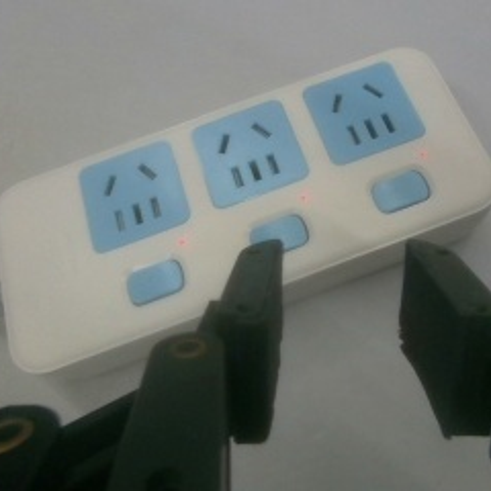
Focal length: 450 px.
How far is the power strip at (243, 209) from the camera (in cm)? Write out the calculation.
True size ≈ 16.3 cm
Opposite edges: (5, 296), (469, 127)
Size in pixels = sqrt((469 - 5)^2 + (296 - 127)^2) = 494 px
Distance from the camera = focal length * true size / size in pixels = 450 * 16.3 / 494 = 14.8 cm
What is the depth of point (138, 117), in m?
0.197
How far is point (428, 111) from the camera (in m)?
0.153
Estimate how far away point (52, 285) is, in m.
0.144
